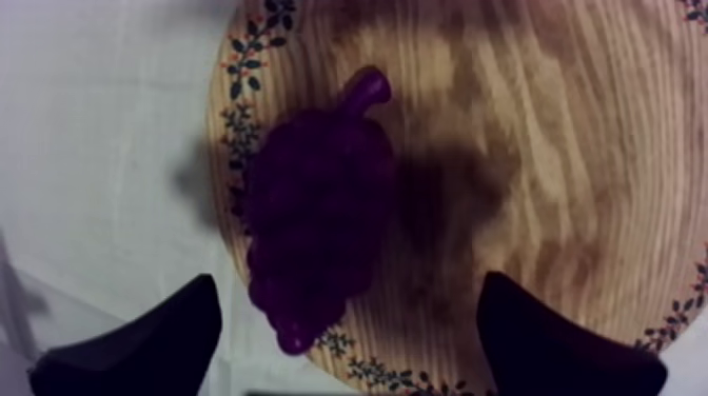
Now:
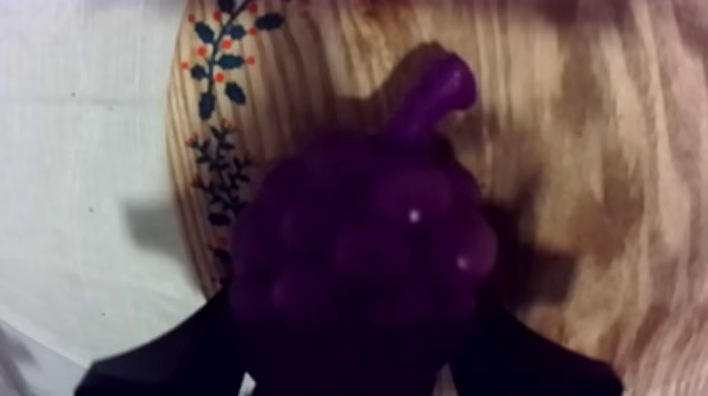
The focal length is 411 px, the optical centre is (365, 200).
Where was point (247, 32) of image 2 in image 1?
[264, 47]
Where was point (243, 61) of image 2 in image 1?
[261, 64]
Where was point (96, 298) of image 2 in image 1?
[127, 240]
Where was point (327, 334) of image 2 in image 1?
[300, 211]
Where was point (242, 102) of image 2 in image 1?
[258, 89]
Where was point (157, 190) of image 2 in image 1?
[192, 146]
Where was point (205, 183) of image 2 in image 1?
[229, 140]
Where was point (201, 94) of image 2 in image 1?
[232, 83]
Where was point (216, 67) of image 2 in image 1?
[243, 67]
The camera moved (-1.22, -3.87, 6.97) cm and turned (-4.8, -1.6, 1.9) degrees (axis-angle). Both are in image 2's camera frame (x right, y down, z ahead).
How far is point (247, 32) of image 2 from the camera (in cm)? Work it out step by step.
In image 1: (264, 47)
Lens distortion: too large to triangulate
Depth by eye ≈ 10.6 cm
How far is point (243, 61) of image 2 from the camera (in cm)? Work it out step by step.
In image 1: (261, 64)
Lens distortion: too large to triangulate
Depth by eye ≈ 10.9 cm
